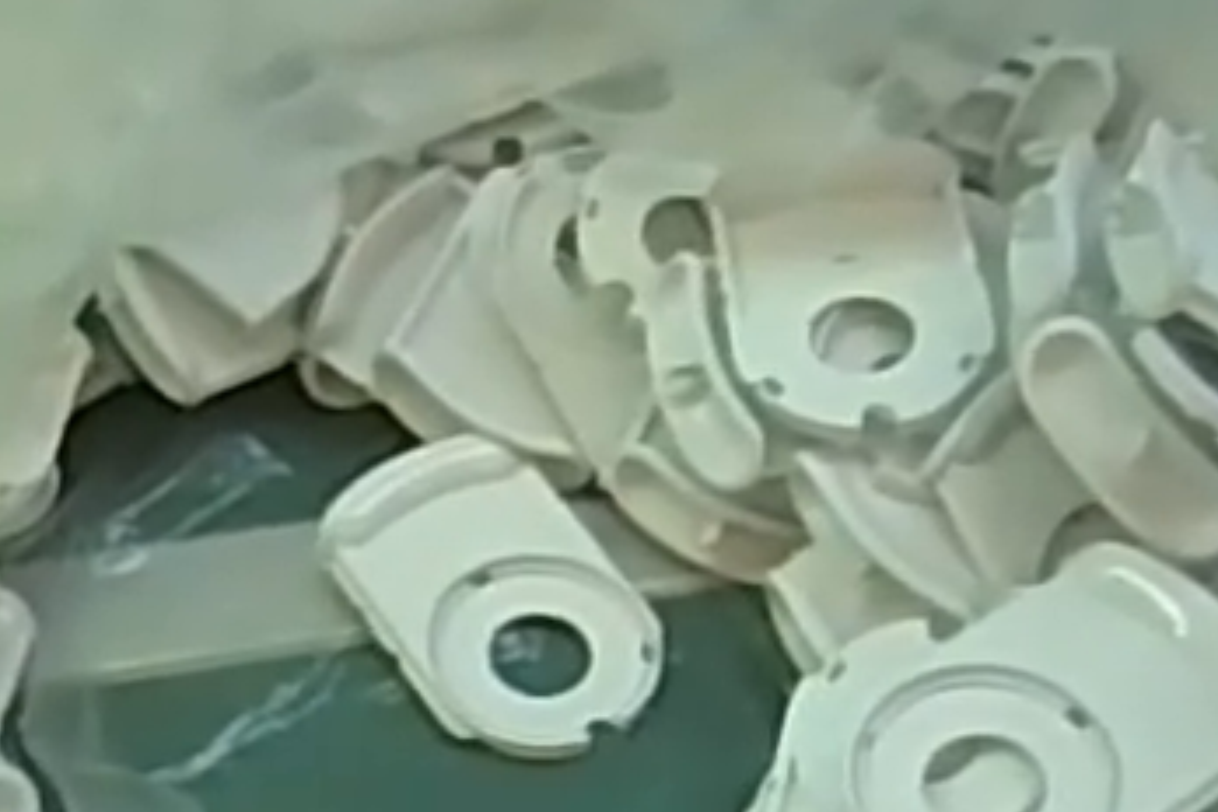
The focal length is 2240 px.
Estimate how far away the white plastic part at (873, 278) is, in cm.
50.6
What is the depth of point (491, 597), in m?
0.51
